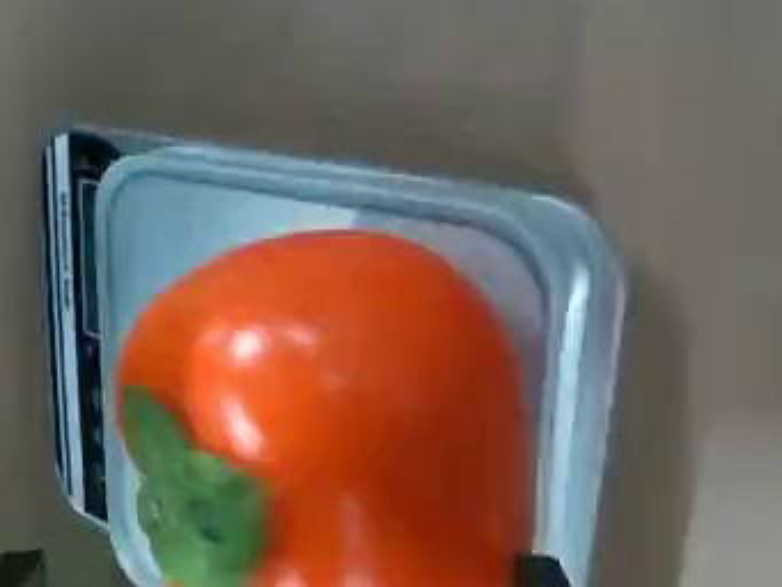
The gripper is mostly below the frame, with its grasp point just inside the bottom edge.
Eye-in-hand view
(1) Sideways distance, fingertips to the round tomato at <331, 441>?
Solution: Right by 0.3 inches.
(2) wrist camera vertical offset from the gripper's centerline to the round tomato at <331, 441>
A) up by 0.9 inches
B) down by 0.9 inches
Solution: A)
